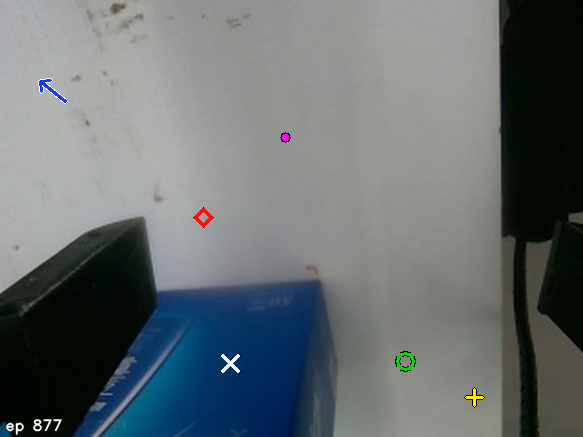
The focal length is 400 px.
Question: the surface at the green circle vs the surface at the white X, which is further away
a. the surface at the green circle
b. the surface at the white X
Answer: a

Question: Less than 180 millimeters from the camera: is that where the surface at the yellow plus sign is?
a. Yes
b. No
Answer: b

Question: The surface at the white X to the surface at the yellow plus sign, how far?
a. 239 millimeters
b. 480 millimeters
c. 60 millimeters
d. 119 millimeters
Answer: a

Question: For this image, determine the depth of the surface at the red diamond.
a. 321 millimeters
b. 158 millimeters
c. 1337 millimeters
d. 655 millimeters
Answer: a

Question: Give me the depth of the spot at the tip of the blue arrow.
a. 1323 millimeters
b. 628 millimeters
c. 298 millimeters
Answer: c

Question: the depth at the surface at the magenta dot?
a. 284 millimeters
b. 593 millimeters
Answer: a

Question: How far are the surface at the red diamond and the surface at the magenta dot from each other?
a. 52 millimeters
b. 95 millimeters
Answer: b

